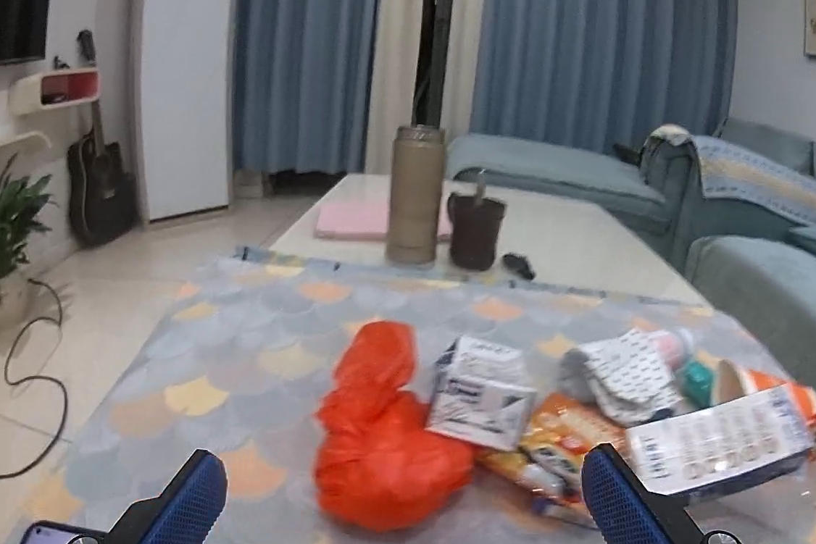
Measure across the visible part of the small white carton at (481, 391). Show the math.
Physical span ≈ 6.0 cm
Edges: (437, 379), (533, 407)
Span in the image = √((533 - 437)² + (407 - 379)²) = 100 px
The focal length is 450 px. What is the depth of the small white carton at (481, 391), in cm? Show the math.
Distance from the camera = focal length × physical span / span in the image = 450 × 6.0 / 100 = 27.0 cm
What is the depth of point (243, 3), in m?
1.780
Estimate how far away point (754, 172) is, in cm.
94.3
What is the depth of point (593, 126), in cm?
202.2
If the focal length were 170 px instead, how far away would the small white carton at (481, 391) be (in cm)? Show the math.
Distance from the camera = focal length × physical span / span in the image = 170 × 6.0 / 100 = 10.2 cm
